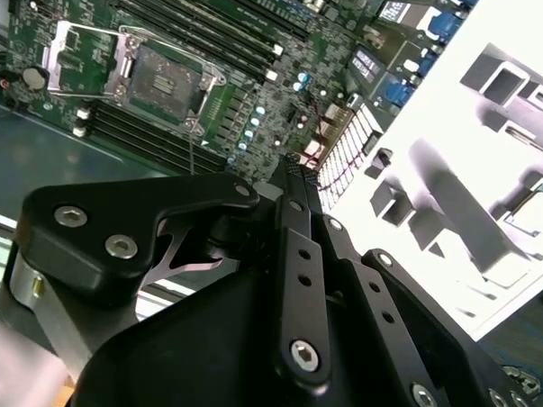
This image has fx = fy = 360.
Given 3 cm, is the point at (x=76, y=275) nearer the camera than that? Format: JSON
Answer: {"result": false}
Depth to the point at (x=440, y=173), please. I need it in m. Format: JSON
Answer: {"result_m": 0.39}
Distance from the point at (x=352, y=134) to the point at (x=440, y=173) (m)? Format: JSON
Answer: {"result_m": 0.16}
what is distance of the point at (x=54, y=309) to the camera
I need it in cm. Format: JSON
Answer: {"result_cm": 7}
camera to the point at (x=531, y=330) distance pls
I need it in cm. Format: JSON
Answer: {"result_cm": 170}
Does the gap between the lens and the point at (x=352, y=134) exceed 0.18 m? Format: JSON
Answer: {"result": true}
